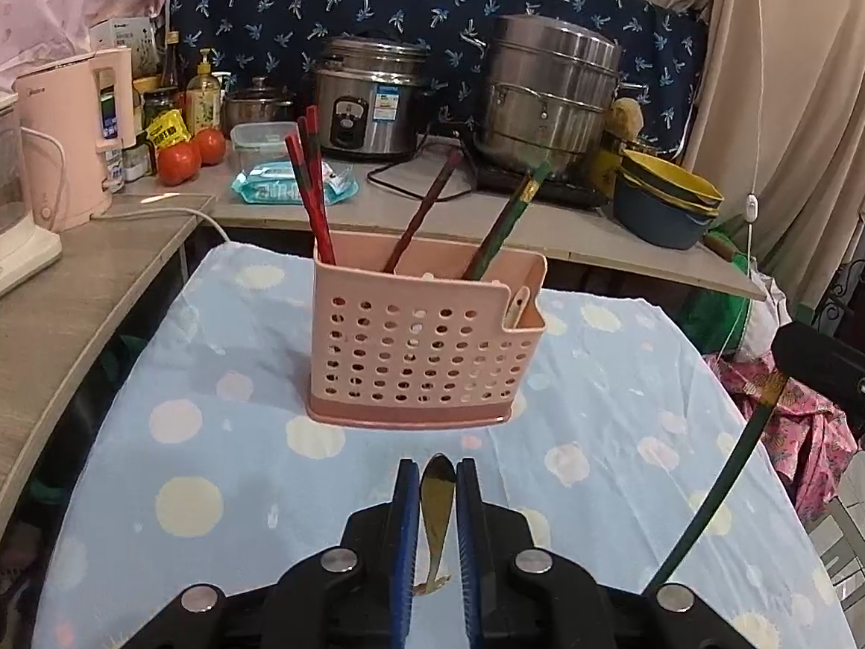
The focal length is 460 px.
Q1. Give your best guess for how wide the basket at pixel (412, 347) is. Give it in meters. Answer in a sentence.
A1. Side to side, the width of the basket at pixel (412, 347) is about 0.179 m.

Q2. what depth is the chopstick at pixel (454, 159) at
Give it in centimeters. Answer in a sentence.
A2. The chopstick at pixel (454, 159) is at a depth of 33.7 cm.

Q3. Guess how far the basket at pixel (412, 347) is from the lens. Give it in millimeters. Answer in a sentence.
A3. The basket at pixel (412, 347) appears at a camera distance of 343 mm.

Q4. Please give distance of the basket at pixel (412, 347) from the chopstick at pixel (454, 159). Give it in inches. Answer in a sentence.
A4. The actual distance between the basket at pixel (412, 347) and the chopstick at pixel (454, 159) is close to 5.9 in.

